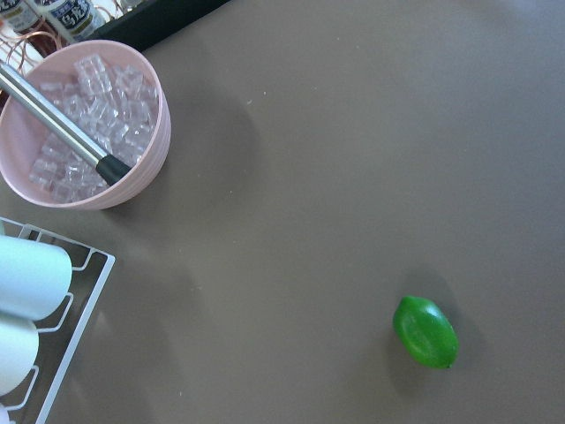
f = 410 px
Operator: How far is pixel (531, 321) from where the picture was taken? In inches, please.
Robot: Maybe 16.0in.
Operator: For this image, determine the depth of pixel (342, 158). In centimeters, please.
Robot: 48.8cm, roughly.
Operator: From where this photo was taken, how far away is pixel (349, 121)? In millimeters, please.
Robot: Approximately 500mm.
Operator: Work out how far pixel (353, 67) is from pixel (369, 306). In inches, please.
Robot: 11.6in or so.
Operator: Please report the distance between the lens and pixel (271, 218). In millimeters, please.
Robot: Around 481mm.
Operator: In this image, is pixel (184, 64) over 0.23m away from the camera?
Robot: Yep.
